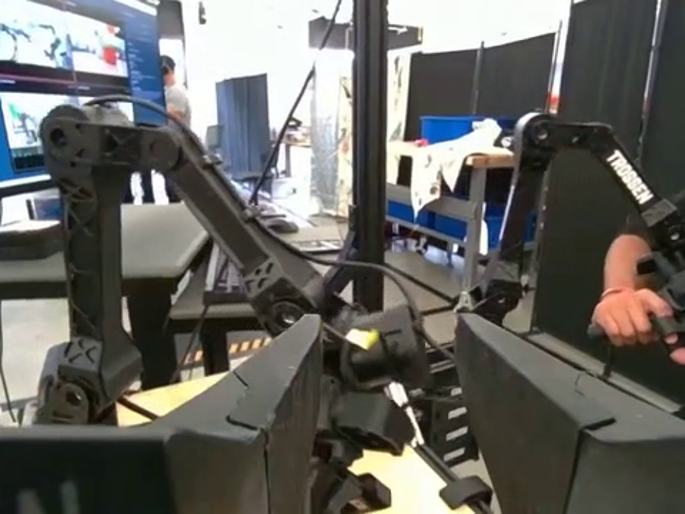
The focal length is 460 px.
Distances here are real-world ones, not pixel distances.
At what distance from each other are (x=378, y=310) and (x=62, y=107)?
429 millimetres

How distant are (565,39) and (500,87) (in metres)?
0.740

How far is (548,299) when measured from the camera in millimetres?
2513

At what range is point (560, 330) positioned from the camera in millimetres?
2464

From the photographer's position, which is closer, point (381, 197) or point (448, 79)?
point (381, 197)

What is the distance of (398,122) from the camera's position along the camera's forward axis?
12.947 feet

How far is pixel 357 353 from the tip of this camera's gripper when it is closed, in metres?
0.307

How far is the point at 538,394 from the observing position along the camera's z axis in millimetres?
68

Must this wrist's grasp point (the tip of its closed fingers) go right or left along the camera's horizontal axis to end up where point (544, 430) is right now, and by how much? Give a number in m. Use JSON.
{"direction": "right", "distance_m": 0.018}

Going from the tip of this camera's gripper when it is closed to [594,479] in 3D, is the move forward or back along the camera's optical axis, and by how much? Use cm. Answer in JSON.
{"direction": "back", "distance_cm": 5.4}

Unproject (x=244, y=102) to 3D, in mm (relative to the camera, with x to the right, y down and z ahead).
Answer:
(-983, -1557, 4676)

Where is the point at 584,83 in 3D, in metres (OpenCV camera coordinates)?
(1.116, -0.800, 2.110)

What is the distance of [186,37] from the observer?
444.6cm

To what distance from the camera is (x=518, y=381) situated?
7.4cm

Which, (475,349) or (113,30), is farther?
(113,30)

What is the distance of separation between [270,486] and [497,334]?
0.053m

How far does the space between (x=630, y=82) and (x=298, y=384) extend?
231.5 centimetres

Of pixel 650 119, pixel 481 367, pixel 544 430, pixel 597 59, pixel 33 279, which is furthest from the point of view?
pixel 597 59

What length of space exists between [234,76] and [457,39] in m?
2.298

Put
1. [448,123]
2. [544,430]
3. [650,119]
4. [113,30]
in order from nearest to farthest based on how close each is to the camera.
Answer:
[544,430] < [113,30] < [650,119] < [448,123]

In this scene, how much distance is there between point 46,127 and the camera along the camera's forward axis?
0.396m

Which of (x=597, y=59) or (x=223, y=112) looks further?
(x=223, y=112)

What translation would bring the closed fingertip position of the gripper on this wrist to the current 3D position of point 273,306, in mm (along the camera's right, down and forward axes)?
(-73, 24, 306)

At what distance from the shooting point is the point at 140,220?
117.6 cm

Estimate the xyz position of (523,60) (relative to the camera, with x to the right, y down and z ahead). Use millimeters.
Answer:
(1076, -1169, 2736)

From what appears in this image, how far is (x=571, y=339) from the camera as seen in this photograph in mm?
2395

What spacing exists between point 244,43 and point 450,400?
4.531 meters
